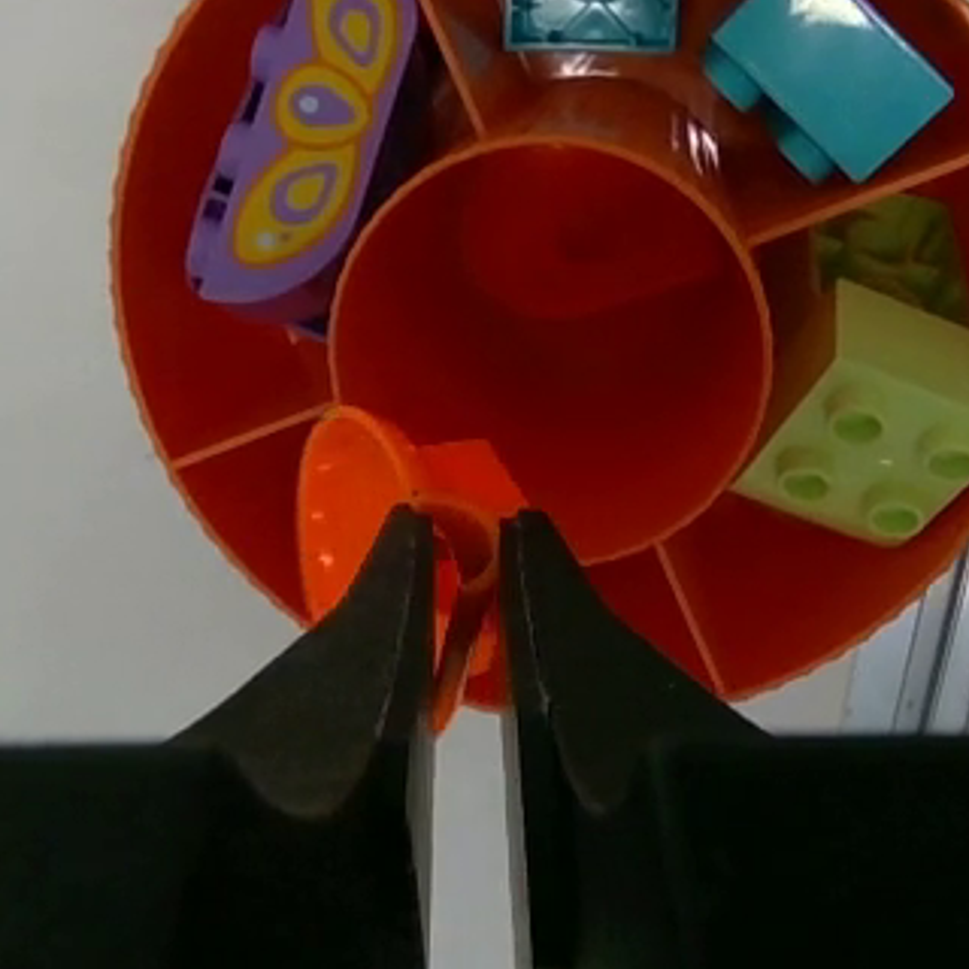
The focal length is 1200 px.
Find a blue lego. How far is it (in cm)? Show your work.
Position in the image: (803, 46)
Endpoints: (770, 127), (879, 18)
Span in pixels = √((879 - 770)² + (127 - 18)²) = 154 px
Real span ≈ 2.2 cm
Depth = focal length · real span / span in pixels = 1200 · 2.2 / 154 = 17.1 cm
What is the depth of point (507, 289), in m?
0.239
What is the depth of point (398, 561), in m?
0.119
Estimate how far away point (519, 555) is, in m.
0.121
